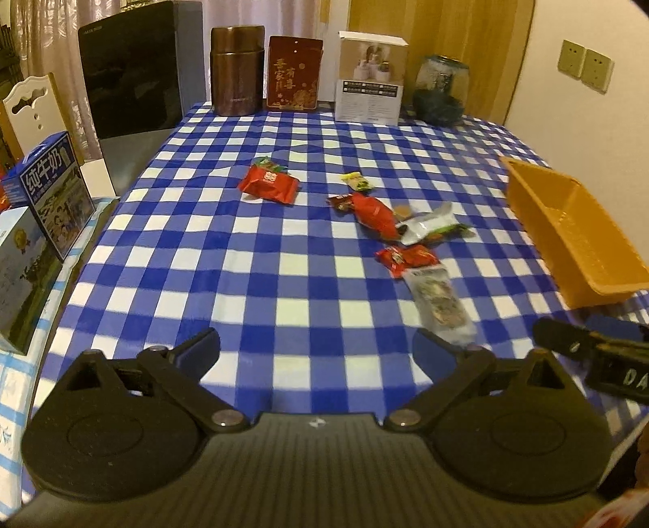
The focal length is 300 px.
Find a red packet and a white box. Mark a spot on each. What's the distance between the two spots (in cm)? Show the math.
Red packet: pixel (264, 184), depth ≈ 35.3 cm
White box: pixel (372, 61), depth ≈ 48.5 cm
Difference across the image ≈ 33.3 cm
Depth difference = 48.5 − 35.3 = 13.2 cm
Distance = √(difference across the image² + depth difference²) = √(33.3² + 13.2²) = 35.8 cm
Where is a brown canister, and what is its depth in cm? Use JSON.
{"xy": [237, 46], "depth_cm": 46.9}
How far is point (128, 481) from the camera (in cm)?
3.5
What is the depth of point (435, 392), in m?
0.067
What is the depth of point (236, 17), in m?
1.093
